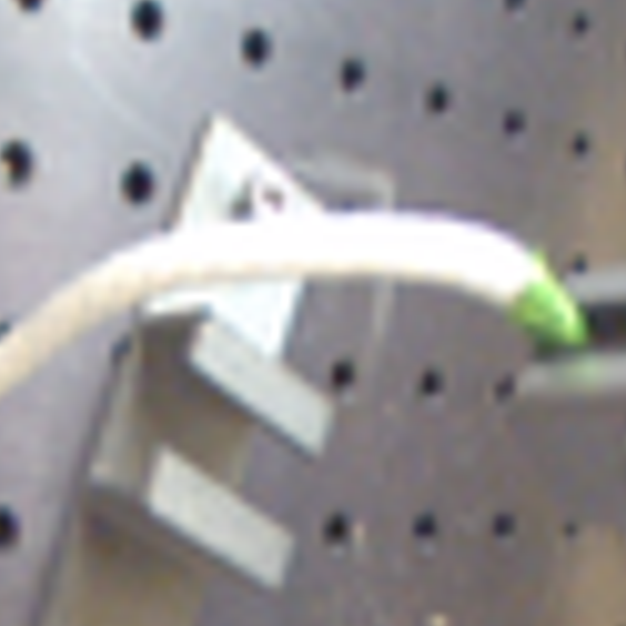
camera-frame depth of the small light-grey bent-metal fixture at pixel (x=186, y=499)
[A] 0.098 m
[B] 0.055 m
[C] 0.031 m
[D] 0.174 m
[D]
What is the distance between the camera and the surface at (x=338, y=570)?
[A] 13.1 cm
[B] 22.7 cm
[B]
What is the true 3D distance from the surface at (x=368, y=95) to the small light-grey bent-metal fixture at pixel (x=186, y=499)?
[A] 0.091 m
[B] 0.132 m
[A]
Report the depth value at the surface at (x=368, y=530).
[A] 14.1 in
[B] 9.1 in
[B]
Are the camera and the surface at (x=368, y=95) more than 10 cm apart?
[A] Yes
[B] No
[A]
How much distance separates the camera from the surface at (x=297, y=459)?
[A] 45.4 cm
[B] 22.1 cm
[B]
